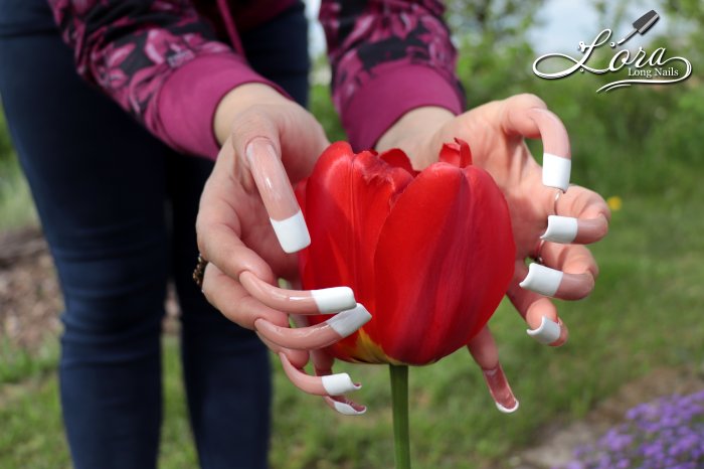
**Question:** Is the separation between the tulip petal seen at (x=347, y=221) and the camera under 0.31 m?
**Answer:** Nope

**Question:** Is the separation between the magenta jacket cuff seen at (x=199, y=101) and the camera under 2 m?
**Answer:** Yep

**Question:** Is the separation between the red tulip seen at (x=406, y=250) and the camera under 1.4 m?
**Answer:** Yep

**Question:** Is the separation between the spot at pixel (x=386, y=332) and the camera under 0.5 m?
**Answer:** Nope

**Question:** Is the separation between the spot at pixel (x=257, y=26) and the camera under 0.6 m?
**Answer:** Nope

